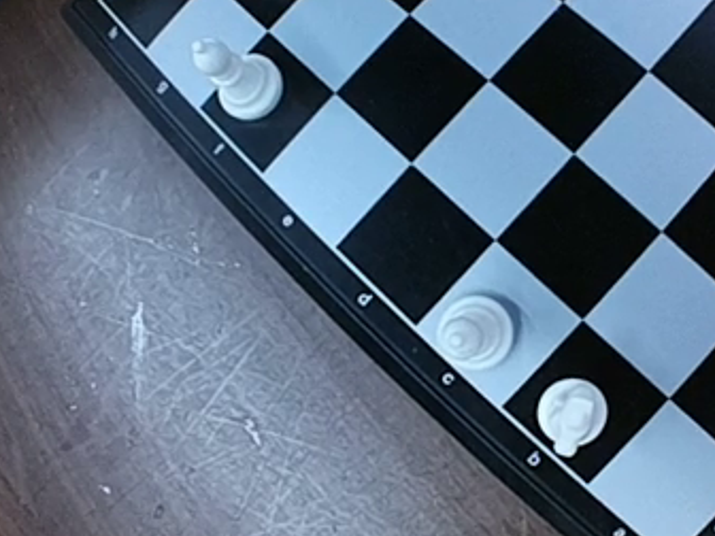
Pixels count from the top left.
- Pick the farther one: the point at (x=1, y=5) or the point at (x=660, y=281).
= point at (x=1, y=5)
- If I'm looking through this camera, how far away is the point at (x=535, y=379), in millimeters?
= 185
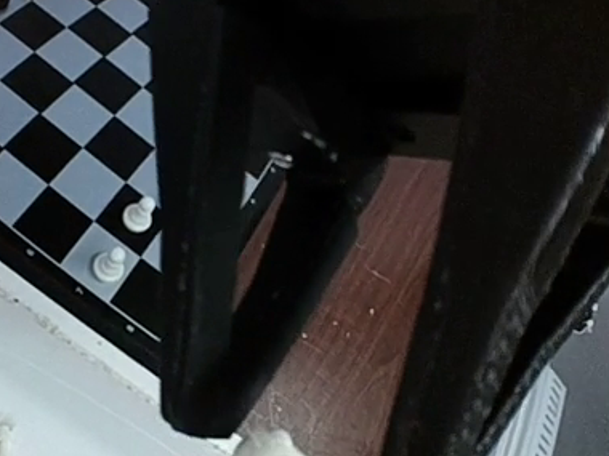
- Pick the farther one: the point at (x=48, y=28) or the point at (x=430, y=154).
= point at (x=48, y=28)
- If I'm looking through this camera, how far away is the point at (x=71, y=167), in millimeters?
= 271
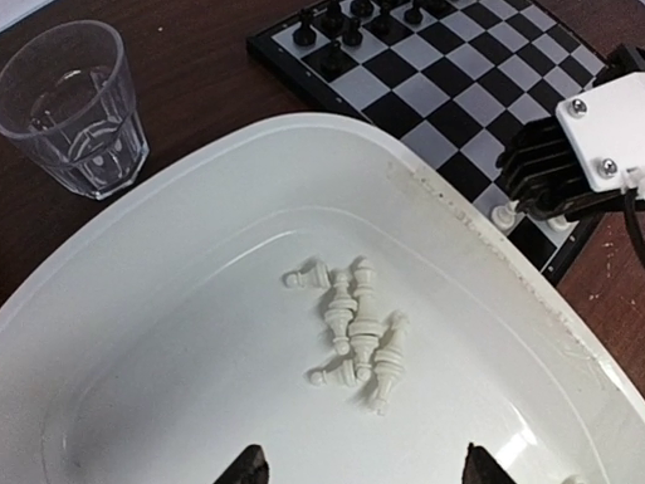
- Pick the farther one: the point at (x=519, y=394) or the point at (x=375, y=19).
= point at (x=375, y=19)
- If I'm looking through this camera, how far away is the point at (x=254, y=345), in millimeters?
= 231
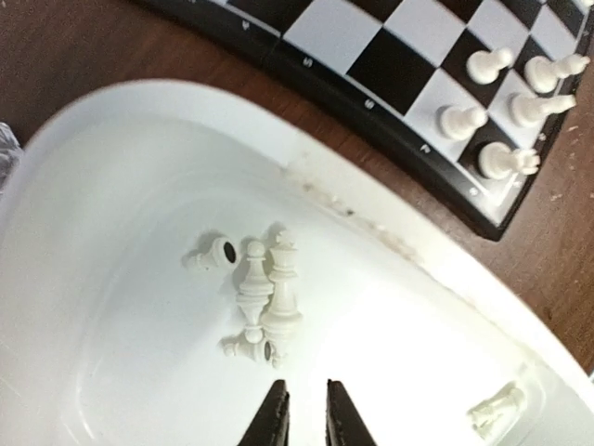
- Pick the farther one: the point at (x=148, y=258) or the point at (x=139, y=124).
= point at (x=148, y=258)
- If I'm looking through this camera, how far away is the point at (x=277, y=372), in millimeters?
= 158
